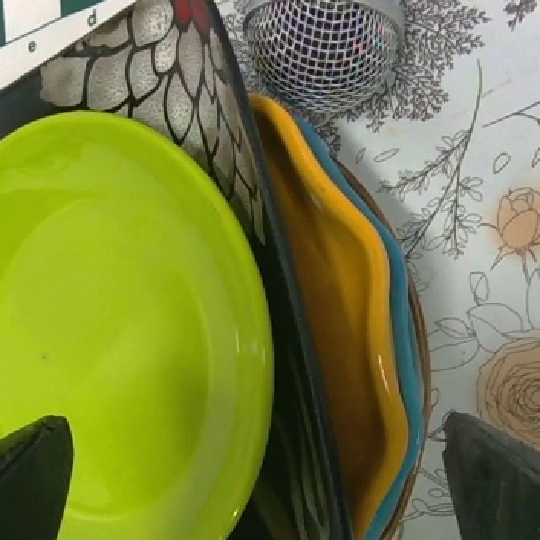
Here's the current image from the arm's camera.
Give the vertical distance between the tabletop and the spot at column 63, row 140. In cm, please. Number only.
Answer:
8.3
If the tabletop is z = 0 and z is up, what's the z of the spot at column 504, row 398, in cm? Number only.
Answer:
0.0
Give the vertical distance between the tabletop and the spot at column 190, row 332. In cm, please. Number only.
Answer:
7.3
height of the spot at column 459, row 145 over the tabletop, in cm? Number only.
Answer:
0.0
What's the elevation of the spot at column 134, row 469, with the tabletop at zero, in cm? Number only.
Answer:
7.0
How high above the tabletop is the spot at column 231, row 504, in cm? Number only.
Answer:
8.0
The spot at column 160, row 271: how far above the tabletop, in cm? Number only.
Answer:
7.3
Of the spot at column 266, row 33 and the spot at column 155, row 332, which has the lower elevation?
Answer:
spot at column 266, row 33
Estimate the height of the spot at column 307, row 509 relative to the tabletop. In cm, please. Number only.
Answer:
7.0
